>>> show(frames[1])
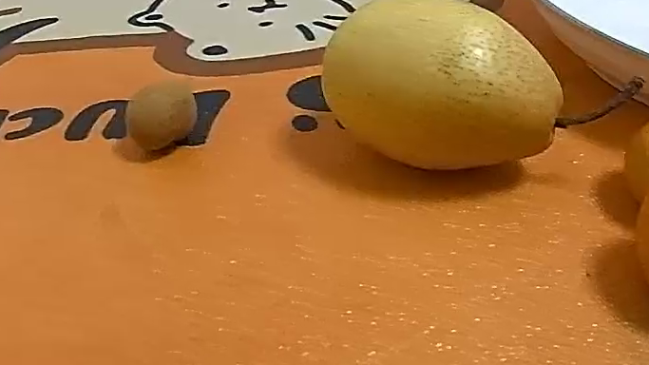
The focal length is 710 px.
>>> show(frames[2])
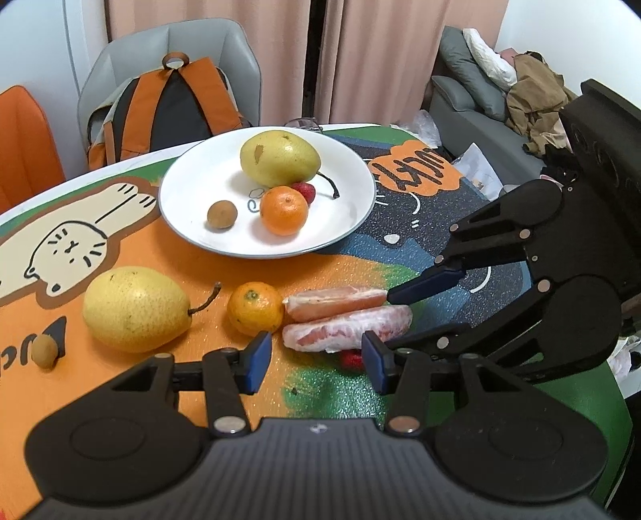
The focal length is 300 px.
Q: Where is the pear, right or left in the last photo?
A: Left
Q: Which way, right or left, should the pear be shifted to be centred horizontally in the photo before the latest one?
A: Left
